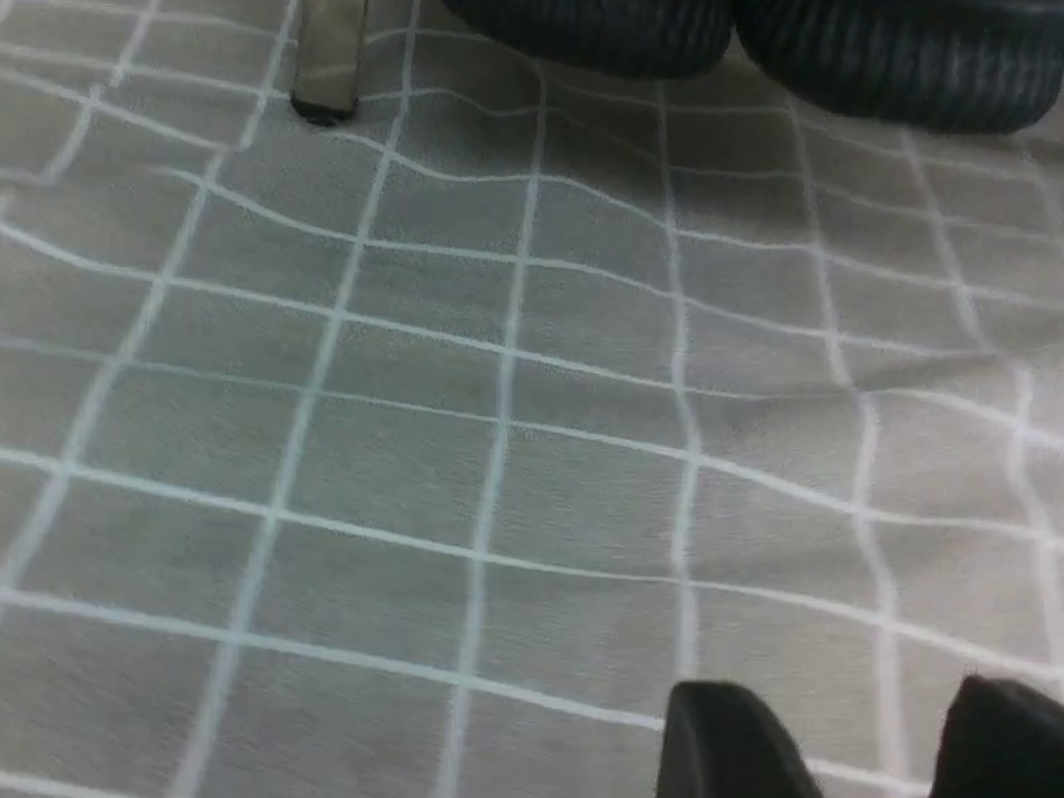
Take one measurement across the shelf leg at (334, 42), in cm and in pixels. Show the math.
Real size: about 2.1 cm
Opposite edges: (295, 39), (364, 45)
Size in pixels = sqrt((364 - 295)^2 + (45 - 39)^2) = 69 px
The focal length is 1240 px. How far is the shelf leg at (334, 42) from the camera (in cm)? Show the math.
Distance = focal length * real size / size in pixels = 1240 * 2.1 / 69 = 37.7 cm
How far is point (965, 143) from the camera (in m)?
0.45
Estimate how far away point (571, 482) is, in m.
0.30
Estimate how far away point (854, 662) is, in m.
0.28
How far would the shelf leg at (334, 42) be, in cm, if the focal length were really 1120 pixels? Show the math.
Distance = focal length * real size / size in pixels = 1120 * 2.1 / 69 = 34.1 cm
